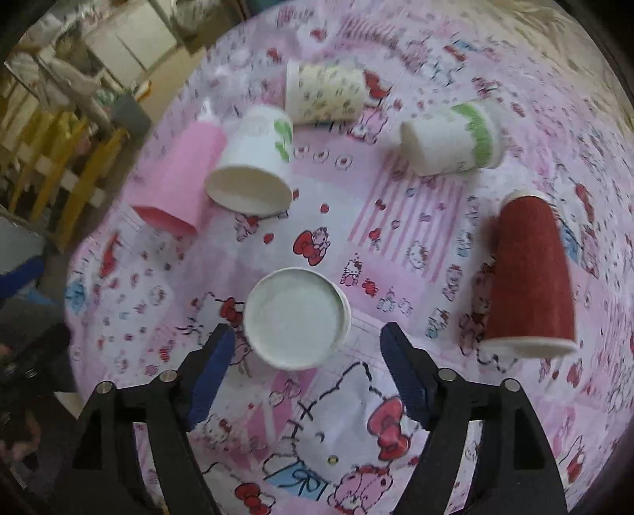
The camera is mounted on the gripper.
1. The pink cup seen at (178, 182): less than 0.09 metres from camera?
No
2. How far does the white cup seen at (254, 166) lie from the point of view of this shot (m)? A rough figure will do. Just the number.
0.15
